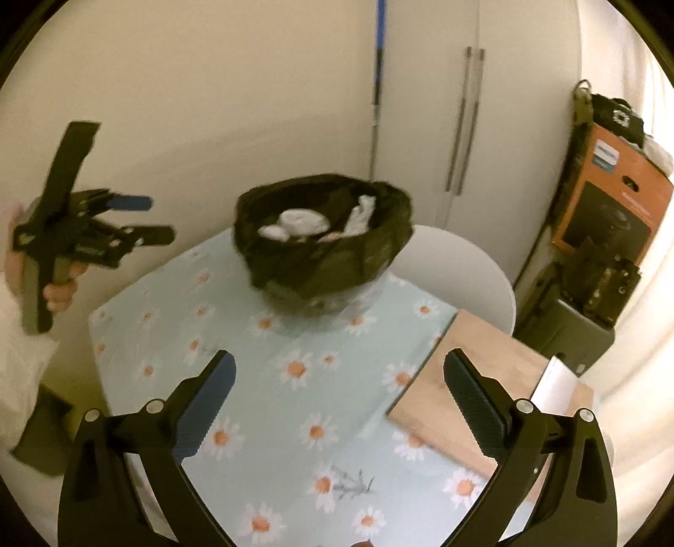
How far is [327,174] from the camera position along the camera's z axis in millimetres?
460

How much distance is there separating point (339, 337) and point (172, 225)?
1.635 ft

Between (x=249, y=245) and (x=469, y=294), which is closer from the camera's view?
(x=249, y=245)

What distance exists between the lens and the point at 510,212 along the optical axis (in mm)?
1021

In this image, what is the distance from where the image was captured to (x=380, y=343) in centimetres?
40.7

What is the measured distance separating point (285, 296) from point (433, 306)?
28.2 centimetres

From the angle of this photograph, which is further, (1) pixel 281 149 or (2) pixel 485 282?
(1) pixel 281 149

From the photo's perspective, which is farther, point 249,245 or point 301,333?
point 301,333

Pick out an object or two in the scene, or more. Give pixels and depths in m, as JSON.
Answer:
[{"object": "white chair", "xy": [459, 269], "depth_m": 0.498}]

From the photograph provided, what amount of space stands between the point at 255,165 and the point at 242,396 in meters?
0.615

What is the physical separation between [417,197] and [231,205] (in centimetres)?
103.7

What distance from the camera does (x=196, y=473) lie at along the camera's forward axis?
231mm

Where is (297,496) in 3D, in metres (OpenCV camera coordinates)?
(-0.046, 0.261, 0.229)

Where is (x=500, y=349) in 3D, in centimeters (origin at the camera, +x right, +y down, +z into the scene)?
(28.2, 11.9, 36.8)

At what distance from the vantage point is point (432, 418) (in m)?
0.294

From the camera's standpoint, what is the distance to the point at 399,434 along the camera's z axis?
0.962 ft

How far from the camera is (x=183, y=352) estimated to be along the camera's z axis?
14.70 inches

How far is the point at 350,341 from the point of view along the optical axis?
409 mm
